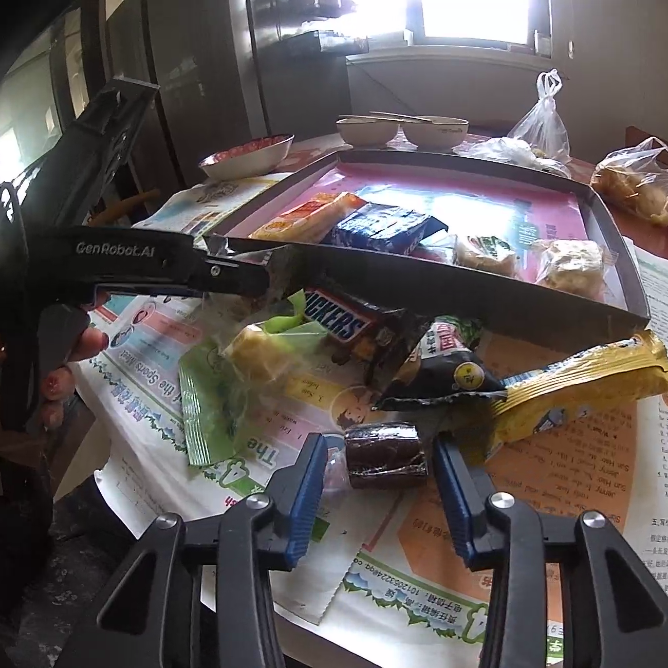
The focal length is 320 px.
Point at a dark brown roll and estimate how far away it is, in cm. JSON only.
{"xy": [383, 455], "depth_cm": 10.7}
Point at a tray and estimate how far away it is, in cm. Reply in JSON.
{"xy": [543, 316], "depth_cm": 14.8}
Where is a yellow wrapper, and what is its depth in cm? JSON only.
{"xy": [623, 372], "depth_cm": 10.2}
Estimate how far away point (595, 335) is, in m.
0.141
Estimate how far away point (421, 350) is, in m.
0.128
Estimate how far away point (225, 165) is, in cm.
37.3
